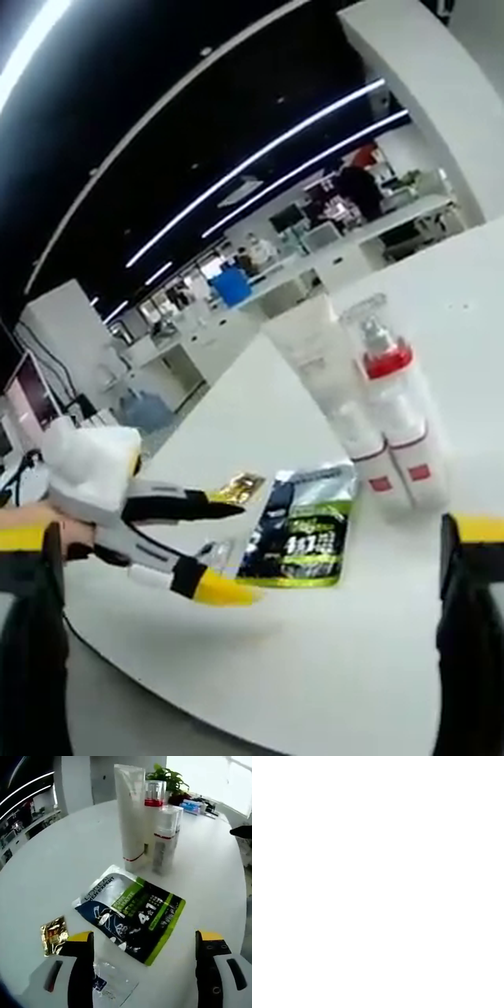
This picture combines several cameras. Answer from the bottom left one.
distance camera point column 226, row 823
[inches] Looks like 19.8 in.
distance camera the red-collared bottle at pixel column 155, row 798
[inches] Looks like 5.5 in.
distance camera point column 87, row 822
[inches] Looks like 18.5 in.
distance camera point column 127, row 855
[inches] Looks like 7.3 in.
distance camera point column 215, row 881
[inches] Looks like 7.1 in.
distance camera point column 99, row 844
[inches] Looks like 11.9 in.
